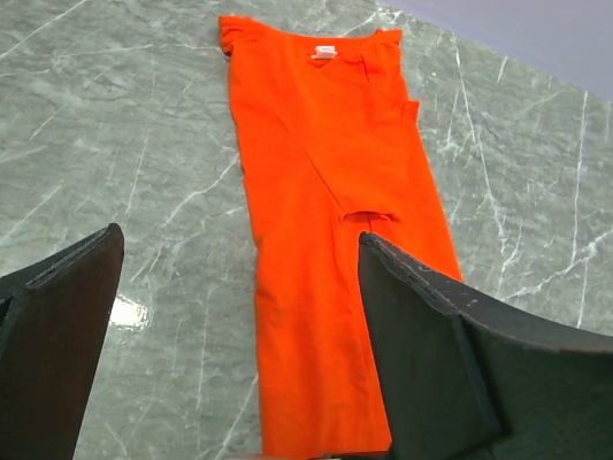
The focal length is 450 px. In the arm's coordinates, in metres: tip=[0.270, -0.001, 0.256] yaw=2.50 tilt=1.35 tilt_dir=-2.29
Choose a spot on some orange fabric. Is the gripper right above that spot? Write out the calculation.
Orange fabric: at (334, 160)
Where the gripper would land: (153, 337)
Gap right in the image ≈ 0.162 m
Gap up in the image ≈ 0.182 m
Image right, in the arm's axes = (cos(yaw), sin(yaw)) = (cos(2.50), sin(2.50)) = (-0.801, 0.598)
Image up, in the arm's axes = (-sin(yaw), cos(yaw)) = (-0.598, -0.801)
Move = gap right × image right + gap up × image up = 0.162 × (-0.801, 0.598) + 0.182 × (-0.598, -0.801) = (-0.239, -0.049) m
New position = tip + move = (0.270, -0.001) + (-0.239, -0.049) = (0.031, -0.050) m
Length of the move = √((-0.239)² + (-0.049)²) = 0.244 m
Lined up (within 0.02 m)? 0.244 ≥ 0.02, so no
